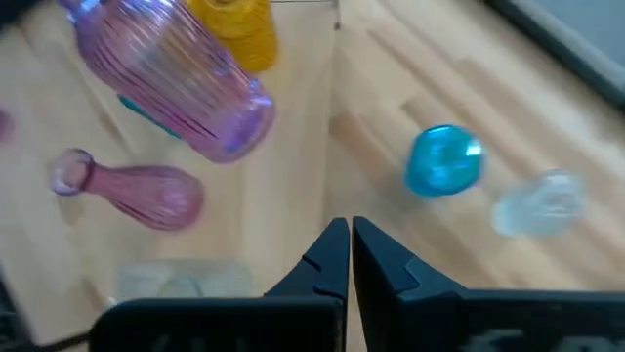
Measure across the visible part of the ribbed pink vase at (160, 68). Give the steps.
True size ≈ 5.5 cm
Edge pixels: (130, 99), (202, 26)
Apparent size = √((202 − 130)² + (99 − 26)²) = 103 px
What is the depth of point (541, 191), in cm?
30.3
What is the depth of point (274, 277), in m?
0.335
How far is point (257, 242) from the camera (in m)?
0.345
